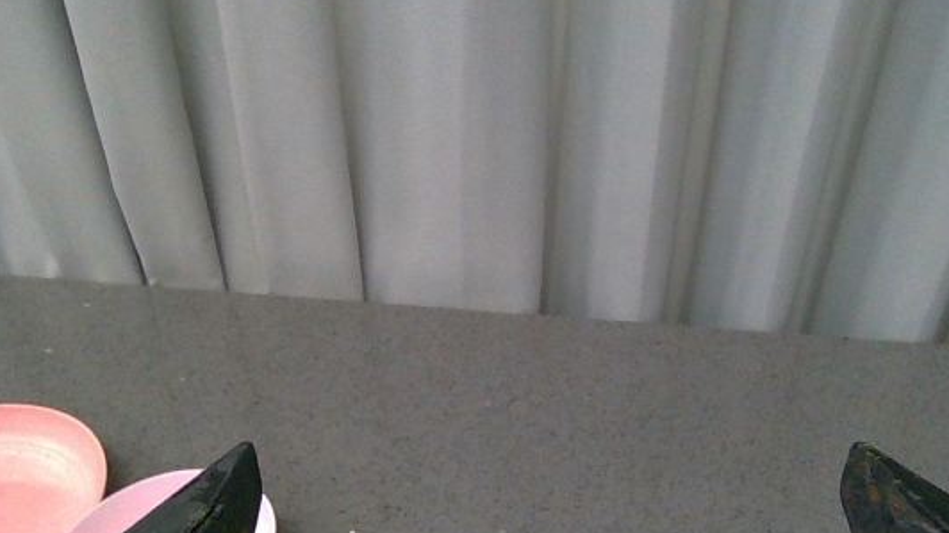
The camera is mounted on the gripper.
how far left-right is the bowl @ (140, 498) relative to the hand
=> 8.3 inches left
Estimate the vertical offset, in the gripper's own frame, from the end-effector axis to the bowl @ (140, 498).
=> 9.6 inches down
Quick one: depth of the bowl @ (140, 498)?
=> 16.7 inches
